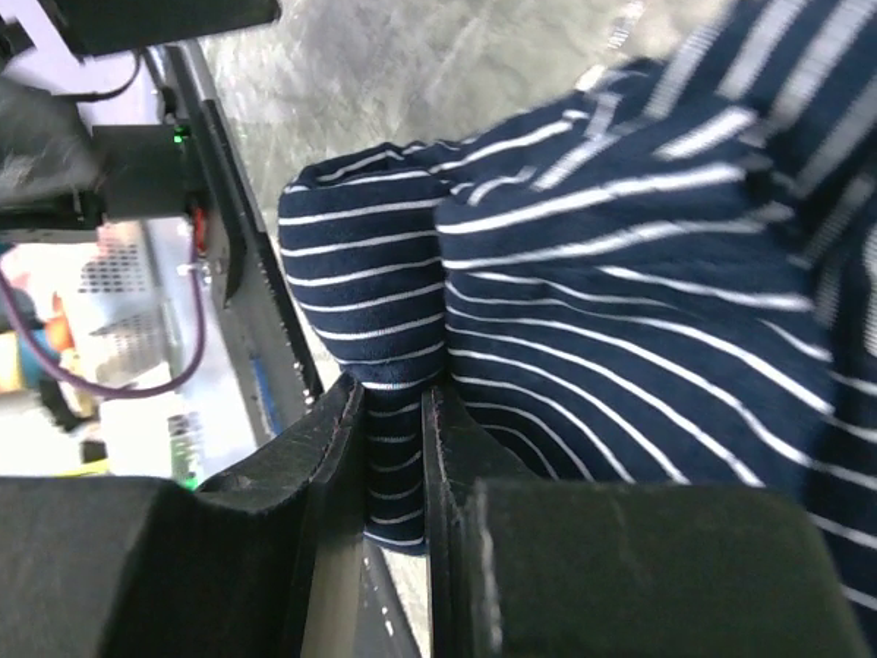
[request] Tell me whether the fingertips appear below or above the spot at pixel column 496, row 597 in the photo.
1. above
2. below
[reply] 1. above
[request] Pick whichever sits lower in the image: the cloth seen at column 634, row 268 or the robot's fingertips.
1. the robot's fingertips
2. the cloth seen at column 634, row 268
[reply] 1. the robot's fingertips
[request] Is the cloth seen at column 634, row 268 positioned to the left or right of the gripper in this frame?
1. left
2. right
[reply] 2. right
